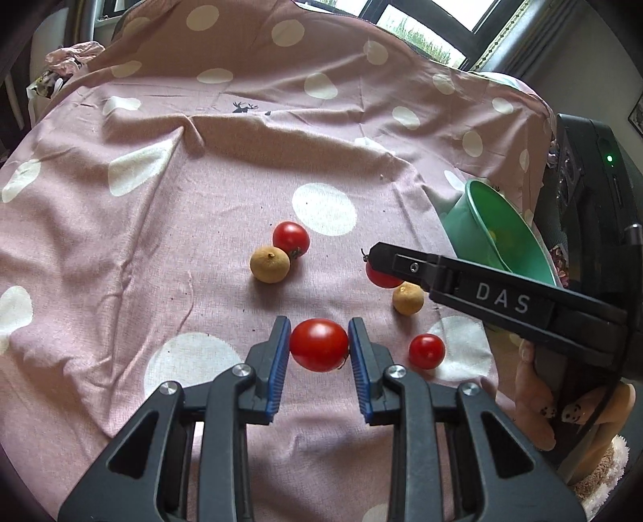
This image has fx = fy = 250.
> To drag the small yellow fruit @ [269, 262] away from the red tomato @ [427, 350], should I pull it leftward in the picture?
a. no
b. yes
b
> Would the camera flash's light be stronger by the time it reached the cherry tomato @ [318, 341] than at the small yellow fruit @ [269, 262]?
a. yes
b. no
a
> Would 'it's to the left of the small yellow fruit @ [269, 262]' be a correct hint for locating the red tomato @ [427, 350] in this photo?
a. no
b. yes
a
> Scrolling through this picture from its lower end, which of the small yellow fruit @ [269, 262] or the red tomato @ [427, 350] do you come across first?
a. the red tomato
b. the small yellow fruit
a
